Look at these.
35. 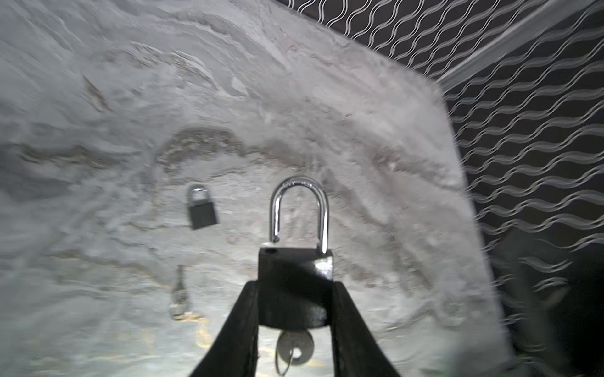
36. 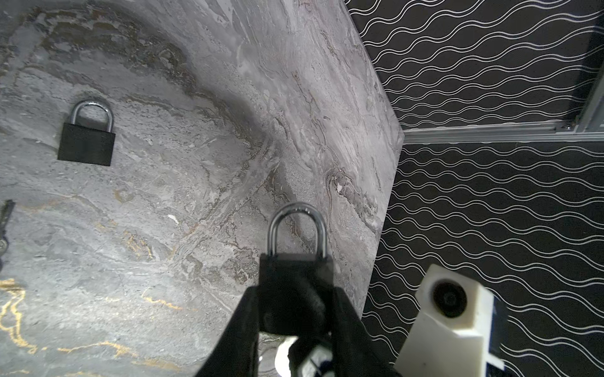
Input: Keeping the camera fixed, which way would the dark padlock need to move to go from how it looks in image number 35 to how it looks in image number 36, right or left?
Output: Left
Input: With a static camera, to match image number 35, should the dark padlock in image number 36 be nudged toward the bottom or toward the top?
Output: Toward the bottom
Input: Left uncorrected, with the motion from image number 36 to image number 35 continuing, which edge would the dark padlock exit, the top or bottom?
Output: Bottom
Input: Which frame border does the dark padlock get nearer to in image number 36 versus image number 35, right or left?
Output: Left
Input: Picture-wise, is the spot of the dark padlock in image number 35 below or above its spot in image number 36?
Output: Below
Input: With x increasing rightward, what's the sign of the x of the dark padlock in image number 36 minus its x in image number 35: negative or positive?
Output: Negative
